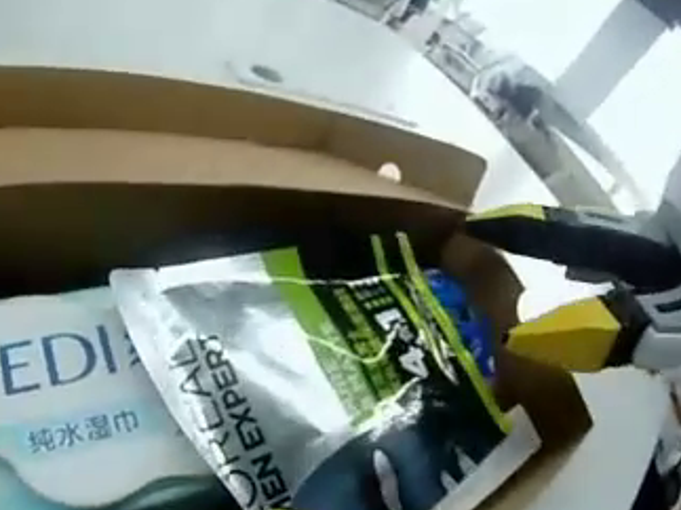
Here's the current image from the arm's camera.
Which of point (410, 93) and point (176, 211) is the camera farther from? point (410, 93)
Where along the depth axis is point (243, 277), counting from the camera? about 15.6 centimetres
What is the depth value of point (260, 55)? about 51.1 centimetres
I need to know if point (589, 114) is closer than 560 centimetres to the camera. yep
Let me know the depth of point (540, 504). about 28.7 centimetres
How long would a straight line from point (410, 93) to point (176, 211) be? about 67.2 centimetres
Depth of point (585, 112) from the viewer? about 430.2 centimetres
